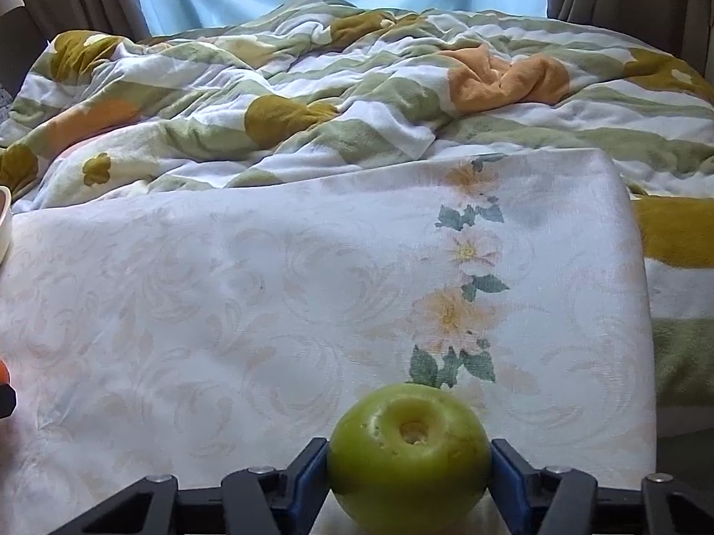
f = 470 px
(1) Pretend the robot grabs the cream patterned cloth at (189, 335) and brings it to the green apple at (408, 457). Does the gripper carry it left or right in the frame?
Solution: right
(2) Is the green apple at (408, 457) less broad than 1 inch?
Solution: No
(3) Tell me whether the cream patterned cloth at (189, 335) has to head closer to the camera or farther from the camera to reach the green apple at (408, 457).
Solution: closer
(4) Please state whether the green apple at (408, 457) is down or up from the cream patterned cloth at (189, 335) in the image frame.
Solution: down
